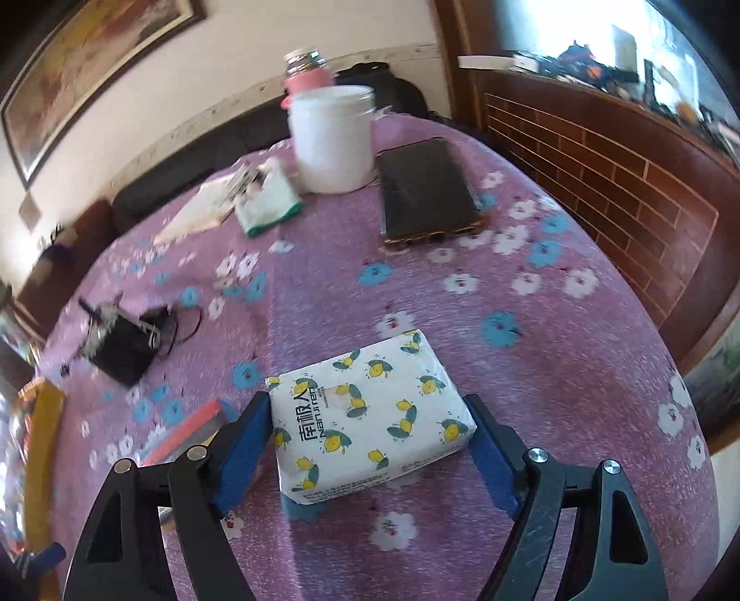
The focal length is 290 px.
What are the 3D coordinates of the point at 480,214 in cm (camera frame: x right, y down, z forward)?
(8.5, -7.7, 18.8)

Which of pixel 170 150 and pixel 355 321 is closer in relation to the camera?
pixel 355 321

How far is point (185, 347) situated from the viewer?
195mm

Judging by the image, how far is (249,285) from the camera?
0.697 ft

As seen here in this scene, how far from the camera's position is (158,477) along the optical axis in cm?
5.9

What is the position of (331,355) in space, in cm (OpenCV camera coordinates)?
(-1.8, 2.0, 15.5)

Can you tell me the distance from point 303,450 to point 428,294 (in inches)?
4.50

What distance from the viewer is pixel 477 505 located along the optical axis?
0.304 feet

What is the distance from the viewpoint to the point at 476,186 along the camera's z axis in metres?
0.20

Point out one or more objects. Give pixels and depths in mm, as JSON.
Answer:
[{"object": "tissue pack", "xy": [371, 413], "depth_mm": 105}, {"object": "white jar", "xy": [334, 138], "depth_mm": 227}]

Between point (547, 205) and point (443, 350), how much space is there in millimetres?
135

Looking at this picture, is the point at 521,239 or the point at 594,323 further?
the point at 521,239

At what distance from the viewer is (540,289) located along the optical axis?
0.454ft

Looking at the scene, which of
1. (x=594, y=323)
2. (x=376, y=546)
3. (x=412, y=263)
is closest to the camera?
(x=376, y=546)

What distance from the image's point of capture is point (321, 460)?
9.5 cm

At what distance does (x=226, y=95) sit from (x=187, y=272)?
4.931 feet

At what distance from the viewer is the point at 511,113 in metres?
0.69

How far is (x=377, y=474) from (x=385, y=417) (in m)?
0.02
